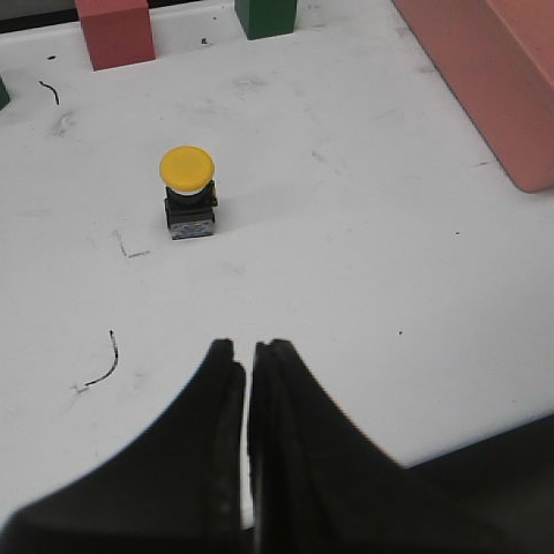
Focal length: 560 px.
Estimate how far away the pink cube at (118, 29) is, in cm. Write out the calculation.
True size ≈ 5.7 cm
Opposite edges: (85, 35), (150, 24)
Apparent size = sqrt((150 - 85)^2 + (35 - 24)^2) = 66 px
Depth = focal length * true size / apparent size = 560 * 5.7 / 66 = 48.4 cm
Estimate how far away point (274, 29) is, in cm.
56.0
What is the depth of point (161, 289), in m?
0.424
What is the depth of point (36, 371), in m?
0.387
